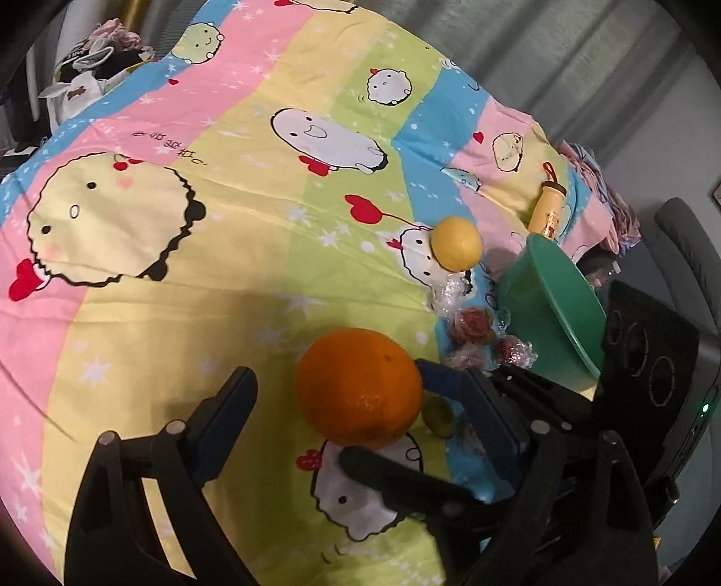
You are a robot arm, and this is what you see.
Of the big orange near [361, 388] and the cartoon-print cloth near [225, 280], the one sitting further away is the cartoon-print cloth.
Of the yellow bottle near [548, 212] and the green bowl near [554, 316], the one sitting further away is the yellow bottle.
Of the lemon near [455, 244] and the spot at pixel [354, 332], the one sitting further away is the lemon near [455, 244].
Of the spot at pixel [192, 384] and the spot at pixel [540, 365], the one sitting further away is the spot at pixel [540, 365].
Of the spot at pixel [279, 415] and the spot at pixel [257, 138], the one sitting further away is the spot at pixel [257, 138].
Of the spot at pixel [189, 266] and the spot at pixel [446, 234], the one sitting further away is the spot at pixel [446, 234].
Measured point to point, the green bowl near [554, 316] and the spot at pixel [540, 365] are 56 mm apart.
